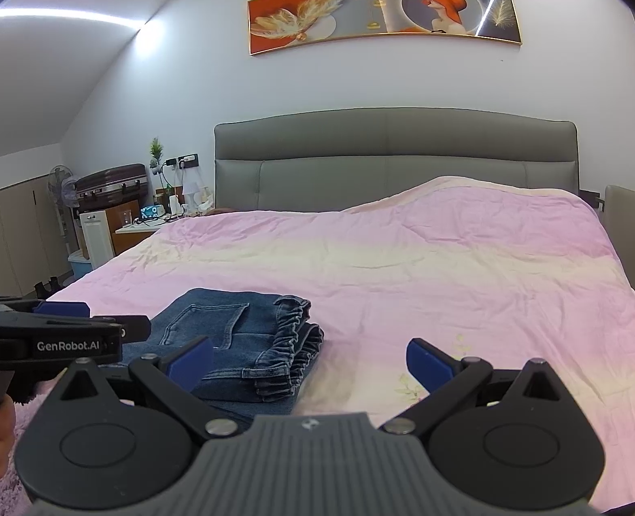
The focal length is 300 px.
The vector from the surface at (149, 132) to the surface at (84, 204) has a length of 0.763 m.
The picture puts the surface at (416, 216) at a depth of 1.024 m.
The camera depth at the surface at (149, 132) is 1.920 m.
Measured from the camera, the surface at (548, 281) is 0.586 m away.
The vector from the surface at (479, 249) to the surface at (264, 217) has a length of 0.779 m.
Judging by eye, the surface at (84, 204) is 1.817 m from the camera.
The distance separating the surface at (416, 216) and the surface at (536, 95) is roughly 1.054 m.
